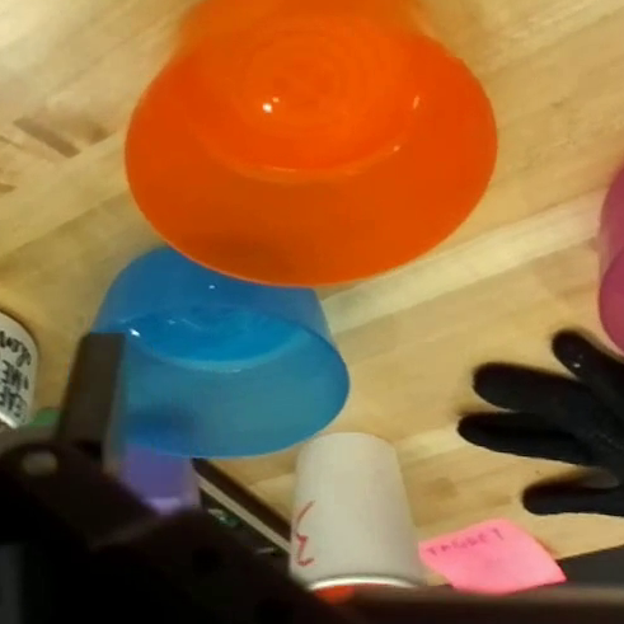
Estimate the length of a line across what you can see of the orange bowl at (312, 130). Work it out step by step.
Real size ≈ 11.6 cm
Opposite edges: (199, 2), (402, 266)
Size in the image = √((402 - 199)² + (266 - 2)²) = 333 px
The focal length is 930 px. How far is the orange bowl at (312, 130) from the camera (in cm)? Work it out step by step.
Depth = focal length × real size / size in the image = 930 × 11.6 / 333 = 32.4 cm
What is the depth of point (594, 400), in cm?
45.9
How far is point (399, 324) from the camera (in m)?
0.441
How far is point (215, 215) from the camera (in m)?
0.340
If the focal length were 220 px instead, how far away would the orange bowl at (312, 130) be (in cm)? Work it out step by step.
Depth = focal length × real size / size in the image = 220 × 11.6 / 333 = 7.7 cm
